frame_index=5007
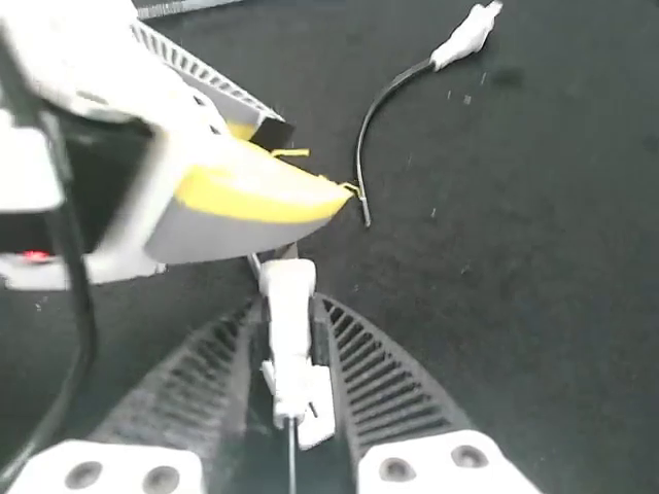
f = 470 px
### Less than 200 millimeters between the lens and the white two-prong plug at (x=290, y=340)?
Yes

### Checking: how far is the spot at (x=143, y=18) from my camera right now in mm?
245 millimeters

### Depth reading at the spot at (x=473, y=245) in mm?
225 millimeters

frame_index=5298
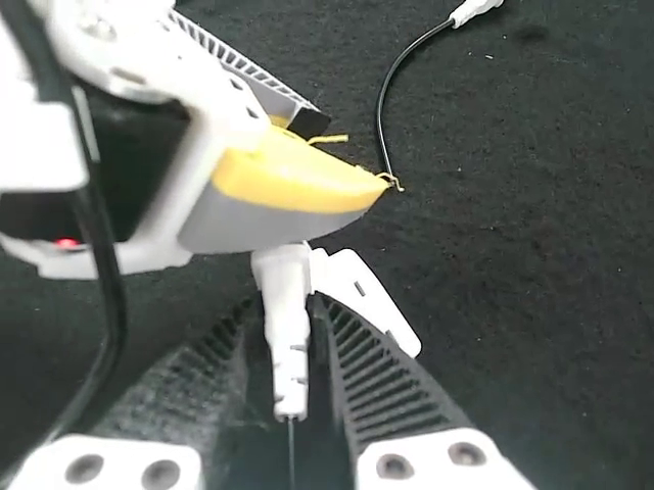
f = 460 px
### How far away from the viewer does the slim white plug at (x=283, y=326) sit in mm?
118 millimeters

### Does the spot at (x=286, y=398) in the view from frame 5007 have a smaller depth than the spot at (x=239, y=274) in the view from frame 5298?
Yes

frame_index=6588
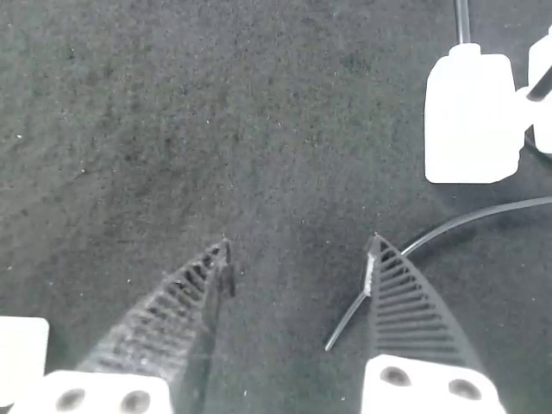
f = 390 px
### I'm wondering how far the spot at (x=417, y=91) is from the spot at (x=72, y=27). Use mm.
160 millimeters

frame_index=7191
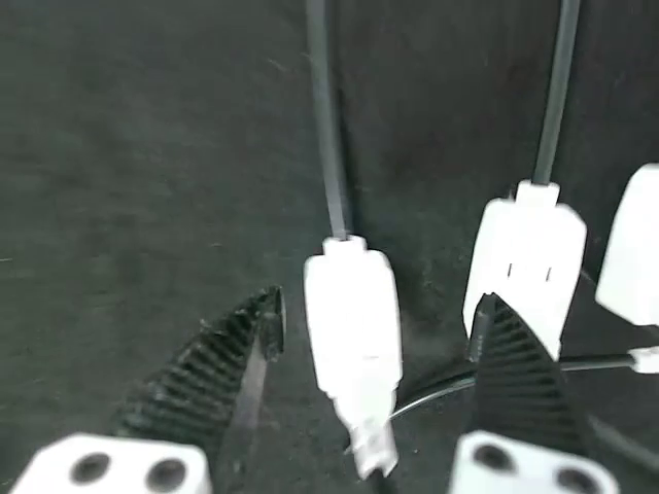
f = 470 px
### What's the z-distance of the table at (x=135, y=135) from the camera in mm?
155 millimeters

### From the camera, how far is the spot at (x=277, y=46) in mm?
142 millimeters

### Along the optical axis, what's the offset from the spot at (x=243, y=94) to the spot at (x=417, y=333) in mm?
31 millimeters

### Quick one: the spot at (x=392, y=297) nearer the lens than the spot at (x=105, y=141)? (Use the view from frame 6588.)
Yes

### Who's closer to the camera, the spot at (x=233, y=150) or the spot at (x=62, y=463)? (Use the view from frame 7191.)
The spot at (x=62, y=463)

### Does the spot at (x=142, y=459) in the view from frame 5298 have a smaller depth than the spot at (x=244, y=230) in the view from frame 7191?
Yes

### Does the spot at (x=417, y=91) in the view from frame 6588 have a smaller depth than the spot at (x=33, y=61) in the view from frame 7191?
No

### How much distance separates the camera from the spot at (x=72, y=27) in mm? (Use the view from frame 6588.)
182 millimeters

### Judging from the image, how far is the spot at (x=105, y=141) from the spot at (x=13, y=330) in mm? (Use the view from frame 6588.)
88 millimeters

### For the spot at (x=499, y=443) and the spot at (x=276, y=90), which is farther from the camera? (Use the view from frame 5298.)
The spot at (x=499, y=443)

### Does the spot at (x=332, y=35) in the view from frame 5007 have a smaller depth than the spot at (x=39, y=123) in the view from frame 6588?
No

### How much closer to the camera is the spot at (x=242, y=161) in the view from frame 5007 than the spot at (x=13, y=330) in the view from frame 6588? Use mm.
63 millimeters

